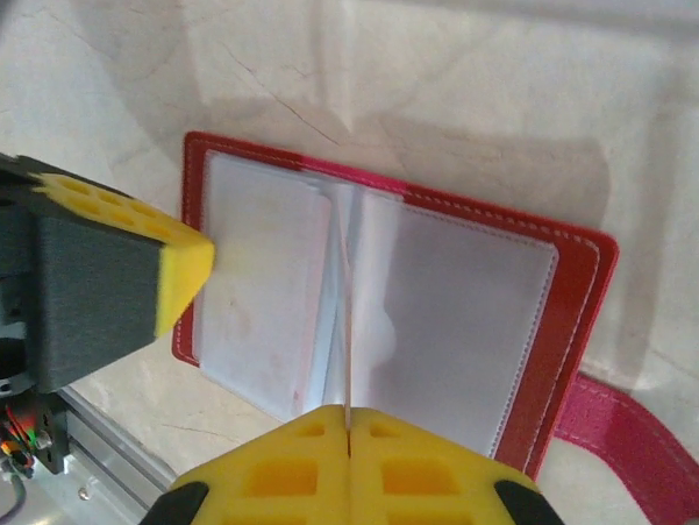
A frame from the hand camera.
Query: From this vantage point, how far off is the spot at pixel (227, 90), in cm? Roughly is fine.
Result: 17 centimetres
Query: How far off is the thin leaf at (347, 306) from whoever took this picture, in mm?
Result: 154 millimetres
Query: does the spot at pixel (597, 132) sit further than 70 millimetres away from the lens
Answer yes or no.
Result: yes
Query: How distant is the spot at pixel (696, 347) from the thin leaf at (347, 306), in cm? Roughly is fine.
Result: 10 centimetres
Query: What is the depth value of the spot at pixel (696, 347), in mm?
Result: 112 millimetres
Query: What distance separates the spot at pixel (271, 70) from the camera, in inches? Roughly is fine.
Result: 6 inches
